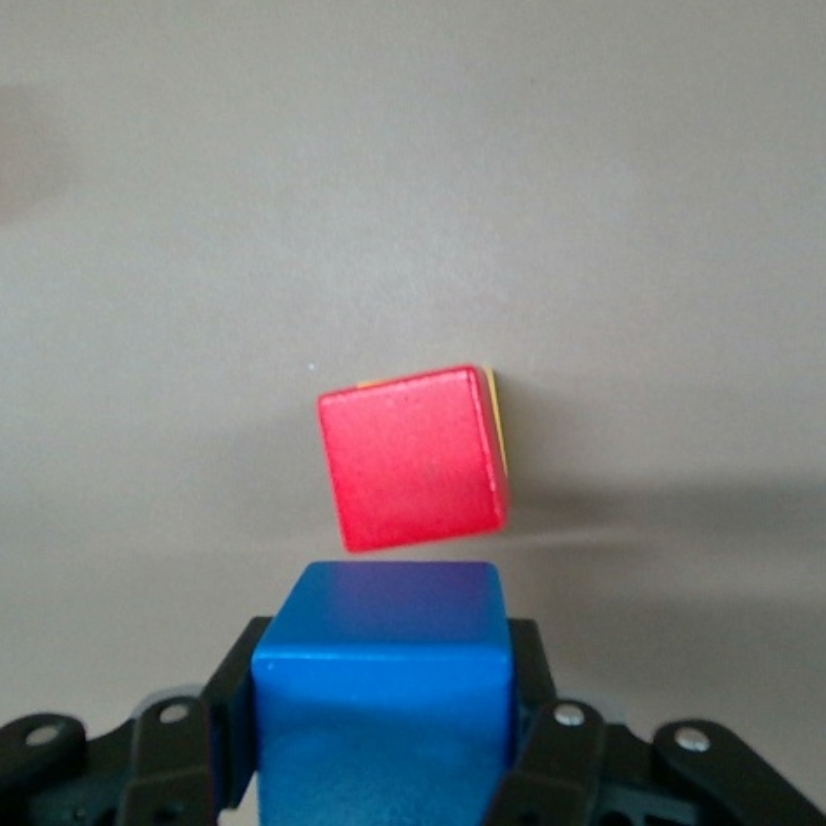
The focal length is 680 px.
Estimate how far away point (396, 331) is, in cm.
29.8
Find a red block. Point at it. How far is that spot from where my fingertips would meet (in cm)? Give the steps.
Where the fingertips would meet: at (397, 656), depth ≈ 16.4 cm
Red block: at (412, 443), depth ≈ 20.3 cm
Forward = object depth - fingertip depth = 20.3 - 16.4 = 3.9 cm
Right of the fingertips ≈ 0.2 cm
Down from the fingertips ≈ -5.0 cm
Distance = sqrt(forward^2 + right^2 + down^2) = sqrt(3.9^2 + 0.2^2 + (-5.0)^2) = 6.3 cm
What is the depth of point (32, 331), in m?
0.322
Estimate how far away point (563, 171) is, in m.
0.285
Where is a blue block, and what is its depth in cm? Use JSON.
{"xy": [380, 668], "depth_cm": 13.3}
